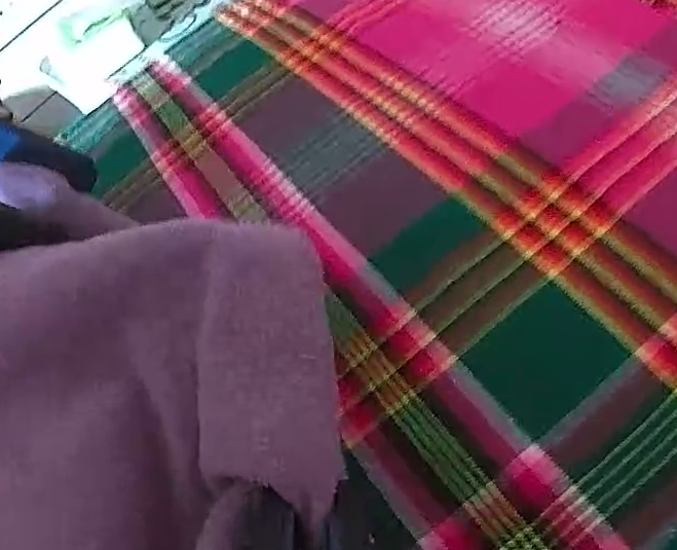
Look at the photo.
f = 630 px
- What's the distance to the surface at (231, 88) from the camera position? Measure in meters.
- Roughly 0.293 m
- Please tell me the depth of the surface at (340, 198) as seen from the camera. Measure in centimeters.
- Roughly 22.4 cm
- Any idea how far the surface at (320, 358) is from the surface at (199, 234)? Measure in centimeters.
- Roughly 4.1 cm
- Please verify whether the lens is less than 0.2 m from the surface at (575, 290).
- Yep
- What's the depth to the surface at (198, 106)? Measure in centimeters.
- Roughly 29.5 cm
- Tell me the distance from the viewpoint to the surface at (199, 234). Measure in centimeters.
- Roughly 13.9 cm
